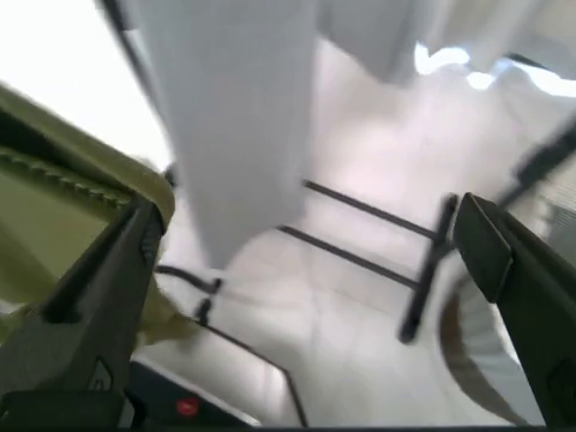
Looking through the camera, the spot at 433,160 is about 109.8 centimeters away.
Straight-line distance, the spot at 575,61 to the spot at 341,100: 67.9 centimeters.
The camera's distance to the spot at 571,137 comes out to 47.5 centimeters.
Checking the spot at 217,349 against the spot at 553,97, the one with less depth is the spot at 217,349.
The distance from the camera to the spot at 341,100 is 117.7 centimeters.
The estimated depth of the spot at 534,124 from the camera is 113.2 centimeters.
